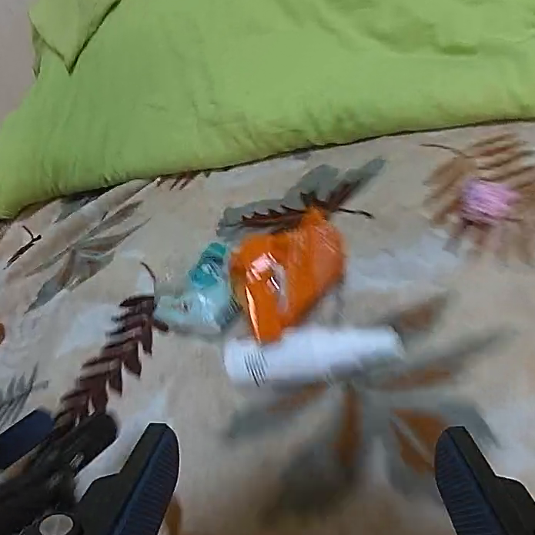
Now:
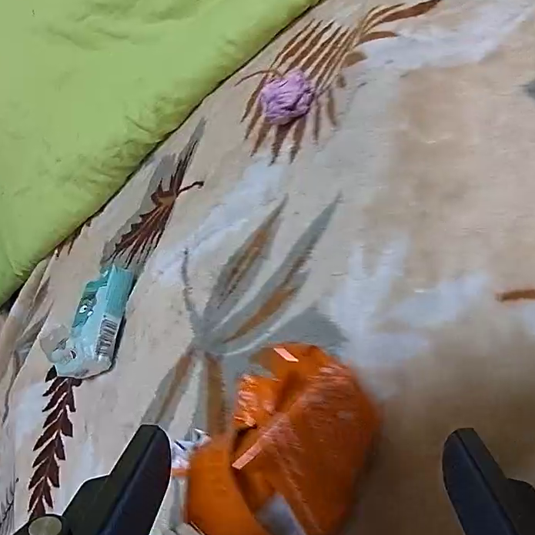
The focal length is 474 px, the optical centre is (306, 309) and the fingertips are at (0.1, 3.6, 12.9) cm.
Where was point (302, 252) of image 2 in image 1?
[464, 348]
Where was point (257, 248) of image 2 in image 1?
[421, 320]
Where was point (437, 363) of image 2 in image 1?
out of view
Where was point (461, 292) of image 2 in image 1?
out of view
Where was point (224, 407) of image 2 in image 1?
[354, 439]
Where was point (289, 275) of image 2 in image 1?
[446, 360]
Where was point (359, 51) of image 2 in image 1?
out of view
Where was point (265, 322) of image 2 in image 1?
[415, 388]
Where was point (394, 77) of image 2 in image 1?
out of view
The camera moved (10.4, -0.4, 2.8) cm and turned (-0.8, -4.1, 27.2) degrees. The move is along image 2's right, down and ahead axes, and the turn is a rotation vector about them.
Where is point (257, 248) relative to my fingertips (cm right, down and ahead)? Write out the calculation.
In image 1: (421, 320)
Lens distortion: small
Corrected for the turn = (421, 320) rotated by (0.8, 4.1, -27.2) degrees = (447, 251)
Disparity in x = 447 - 257 = 190 px
Pixels from centre = 447 - 306 = 141 px
Depth = (focal length * move right - pixels from centre * move ahead) / disparity = (474 * 10.4 - 141 * 2.8) / 190 = (4929.6 - 394.8) / 190 = 4534.8 / 190 = 23.9 cm
Right of the camera = (x - centre x) * depth / focal length = (257 - 306) * 23.9 / 474 = -2.5 cm
Down from the camera = (y - centre y) * depth / focal length = (248 - 309) * 23.9 / 474 = -3.1 cm
Offset = (right, down, depth) - fingertips = (-2.5, -3.1, 23.9) - (0.1, 3.6, 12.9) = (-2.6, -6.7, 11.0) cm
Between the fingers? no
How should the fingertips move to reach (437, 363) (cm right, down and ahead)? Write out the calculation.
In image 1: out of view, so can't triangulate
Estimated depth ≈ 14.2 cm
Right of the camera ≈ 4.1 cm
Down from the camera ≈ 1.7 cm
Offset = (right, down, depth) - fingertips = (4.1, 1.7, 14.2) - (0.1, 3.6, 12.9) = (4.0, -1.9, 1.3) cm
Between the fingers? no
